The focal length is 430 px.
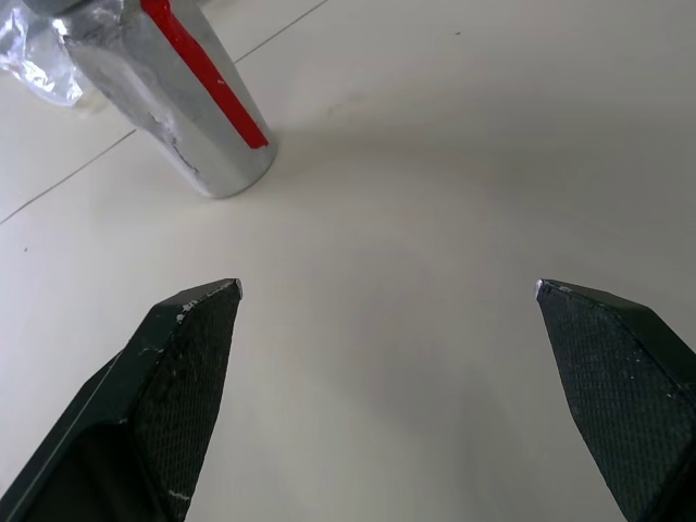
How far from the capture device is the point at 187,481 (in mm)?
71

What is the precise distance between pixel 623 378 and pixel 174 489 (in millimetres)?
74

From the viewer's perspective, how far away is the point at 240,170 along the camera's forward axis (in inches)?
8.34

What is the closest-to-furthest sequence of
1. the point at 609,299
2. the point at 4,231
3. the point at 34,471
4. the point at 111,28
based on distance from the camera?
the point at 34,471 → the point at 609,299 → the point at 111,28 → the point at 4,231

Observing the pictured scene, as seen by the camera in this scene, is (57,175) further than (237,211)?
Yes

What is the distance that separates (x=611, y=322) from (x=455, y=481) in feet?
0.175

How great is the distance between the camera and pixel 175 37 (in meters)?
0.167

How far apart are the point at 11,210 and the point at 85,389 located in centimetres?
30.3

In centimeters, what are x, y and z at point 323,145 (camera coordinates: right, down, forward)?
(-1.2, -5.9, 21.5)

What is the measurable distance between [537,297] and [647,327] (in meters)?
0.033

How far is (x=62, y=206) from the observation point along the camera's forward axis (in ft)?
0.878

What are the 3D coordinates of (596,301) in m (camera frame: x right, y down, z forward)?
(0.046, 0.007, 0.078)

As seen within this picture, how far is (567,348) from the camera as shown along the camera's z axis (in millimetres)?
89

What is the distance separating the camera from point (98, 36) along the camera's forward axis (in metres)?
0.158

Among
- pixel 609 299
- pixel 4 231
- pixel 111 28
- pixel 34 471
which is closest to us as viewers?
pixel 34 471

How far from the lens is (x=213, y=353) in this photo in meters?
0.083

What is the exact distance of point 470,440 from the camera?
104 millimetres

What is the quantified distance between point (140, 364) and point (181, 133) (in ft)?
0.516

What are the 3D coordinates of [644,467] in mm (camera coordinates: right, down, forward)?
(46, 32, 65)

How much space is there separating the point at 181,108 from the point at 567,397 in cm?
17.9

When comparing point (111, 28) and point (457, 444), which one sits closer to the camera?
point (457, 444)

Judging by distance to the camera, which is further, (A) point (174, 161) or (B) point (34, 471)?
(A) point (174, 161)

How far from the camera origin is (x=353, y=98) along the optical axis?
0.225m
